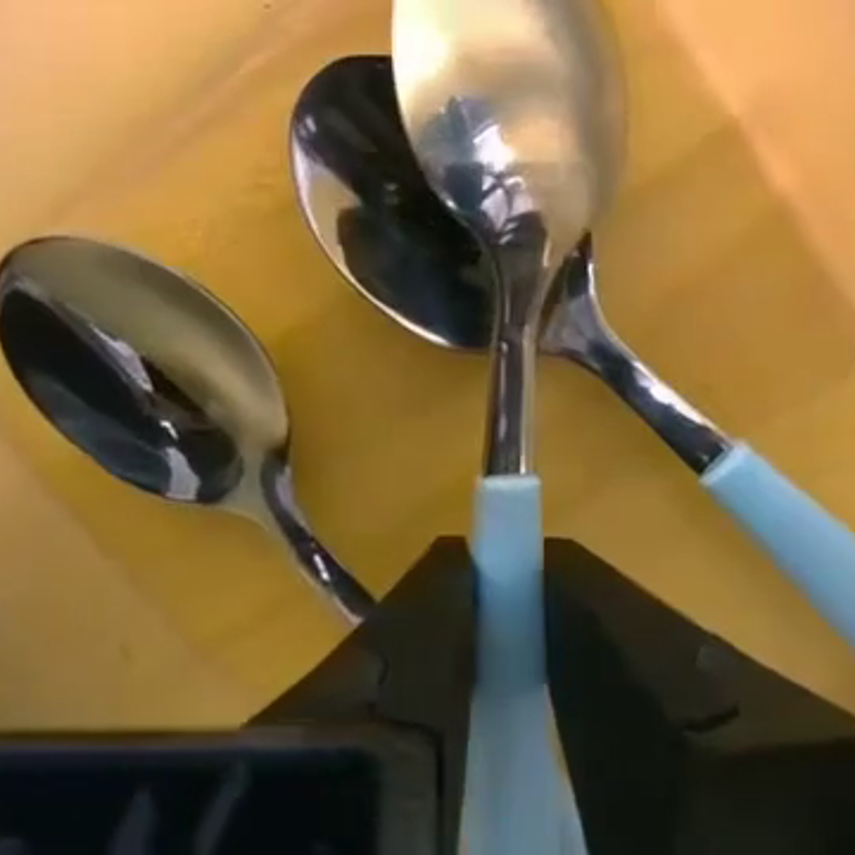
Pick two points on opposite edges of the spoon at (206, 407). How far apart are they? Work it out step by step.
Real size ≈ 2.5 cm
Edges: (145, 487), (257, 343)
Size in pixels = √((257 − 145)² + (487 − 343)²) = 182 px
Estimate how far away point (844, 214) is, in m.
0.101
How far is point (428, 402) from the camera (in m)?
0.110
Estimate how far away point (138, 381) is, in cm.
9.5
